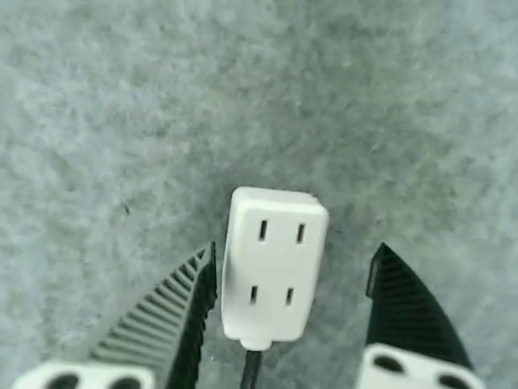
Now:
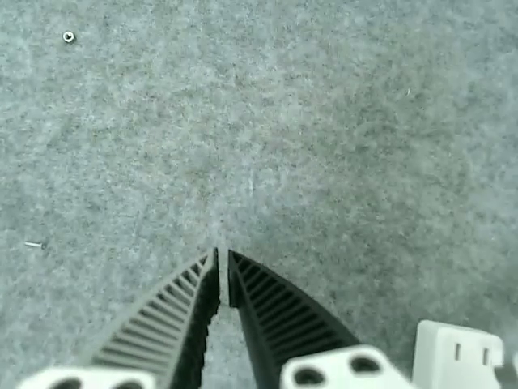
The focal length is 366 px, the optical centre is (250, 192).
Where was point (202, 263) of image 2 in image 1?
on the gripper
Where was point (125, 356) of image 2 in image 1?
on the gripper
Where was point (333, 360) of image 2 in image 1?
on the gripper
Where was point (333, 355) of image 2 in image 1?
on the gripper
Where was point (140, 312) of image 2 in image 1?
on the gripper
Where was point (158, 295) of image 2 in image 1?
on the gripper
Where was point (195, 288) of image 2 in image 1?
on the gripper
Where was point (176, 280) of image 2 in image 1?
on the gripper
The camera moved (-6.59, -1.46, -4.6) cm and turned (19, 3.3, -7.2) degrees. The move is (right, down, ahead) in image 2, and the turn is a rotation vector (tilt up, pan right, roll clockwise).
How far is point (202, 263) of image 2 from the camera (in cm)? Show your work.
Same point in image 1: it moves with the camera, so can't triangulate
Estimated depth ≈ 11.5 cm
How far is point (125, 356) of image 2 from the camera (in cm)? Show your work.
Same point in image 1: it moves with the camera, so can't triangulate
Estimated depth ≈ 7.8 cm
